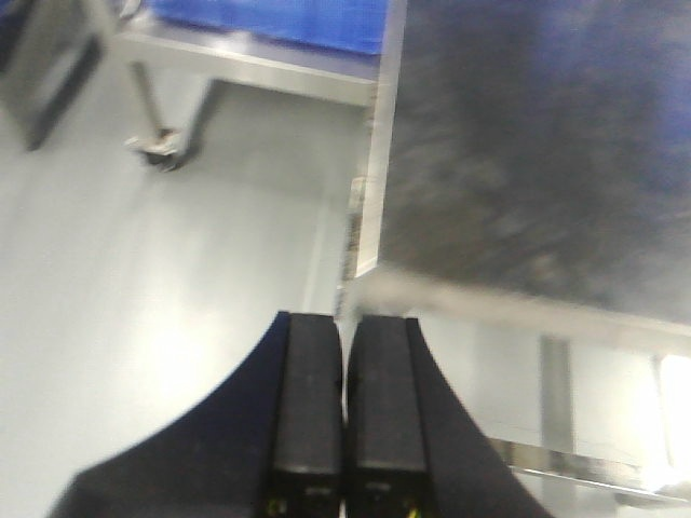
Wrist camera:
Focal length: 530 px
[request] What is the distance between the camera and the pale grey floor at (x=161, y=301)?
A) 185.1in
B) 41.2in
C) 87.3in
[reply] B
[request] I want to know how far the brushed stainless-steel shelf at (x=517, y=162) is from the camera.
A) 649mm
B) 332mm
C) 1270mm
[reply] B
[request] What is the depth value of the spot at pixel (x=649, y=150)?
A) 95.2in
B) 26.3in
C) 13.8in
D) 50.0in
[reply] C
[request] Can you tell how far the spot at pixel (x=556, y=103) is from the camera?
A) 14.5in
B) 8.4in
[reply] A
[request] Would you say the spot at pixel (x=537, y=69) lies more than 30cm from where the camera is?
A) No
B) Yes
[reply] B
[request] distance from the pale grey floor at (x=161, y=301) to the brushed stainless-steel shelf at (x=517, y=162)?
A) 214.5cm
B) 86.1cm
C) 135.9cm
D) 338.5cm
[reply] B
